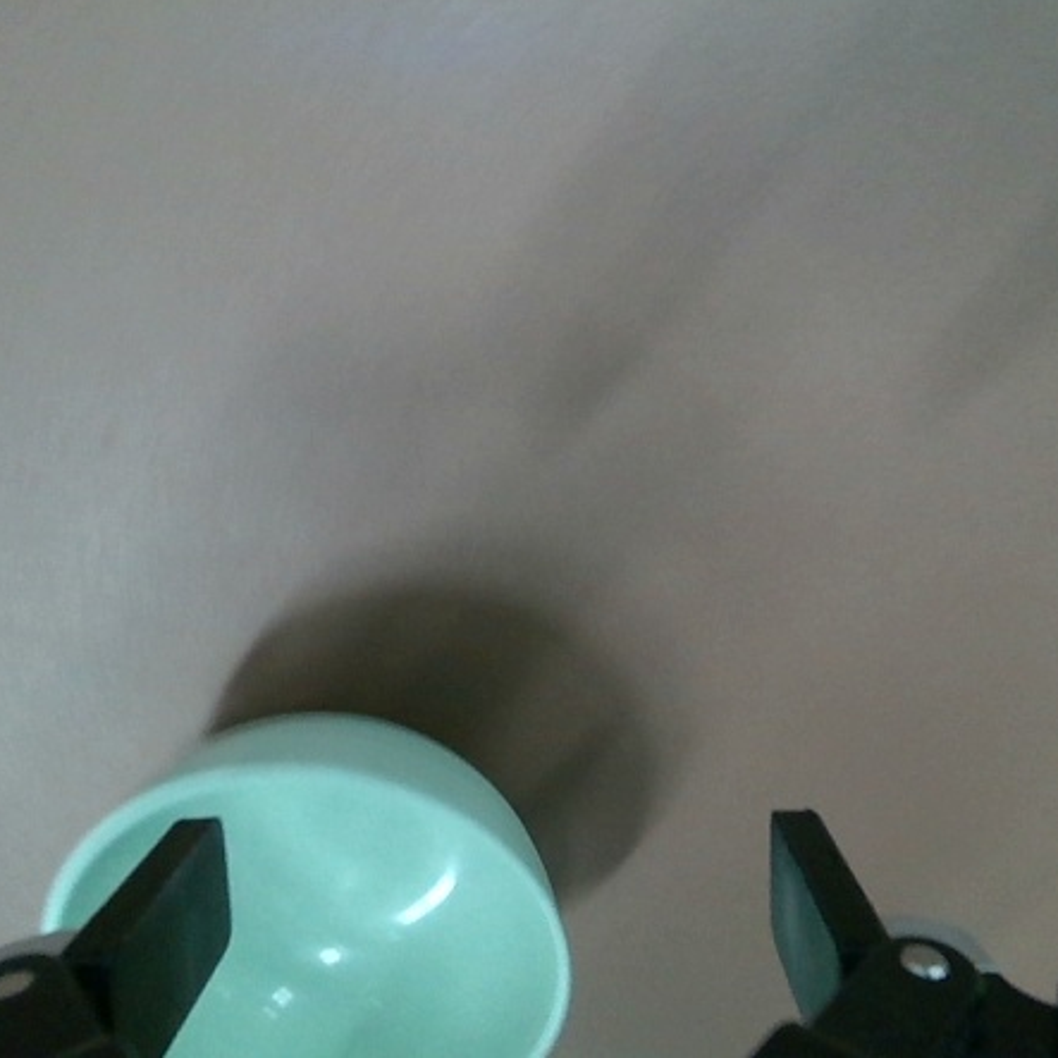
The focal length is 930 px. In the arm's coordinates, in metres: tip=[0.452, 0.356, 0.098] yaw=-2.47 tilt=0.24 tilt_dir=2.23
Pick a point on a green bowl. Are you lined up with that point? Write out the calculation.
Green bowl: at (392, 896)
Where the gripper would land: (521, 579)
Gap right in the image: about -0.041 m
Gap up in the image: about -0.098 m
Image right, in the arm's axes = (cos(yaw), sin(yaw)) = (cos(-2.47), sin(-2.47)) = (-0.783, -0.622)
Image up, in the arm's axes = (-sin(yaw), cos(yaw)) = (0.622, -0.783)
Move = gap right * image right + gap up * image up = -0.041 * (-0.783, -0.622) + (-0.098) * (0.622, -0.783) = (-0.029, 0.102) m
New position = tip + move = (0.452, 0.356) + (-0.029, 0.102) = (0.423, 0.458) m
Distance to move = sqrt((-0.029)^2 + 0.102^2) = 0.106 m
Lined up (within 0.02 m)? 0.106 >= 0.02, so no
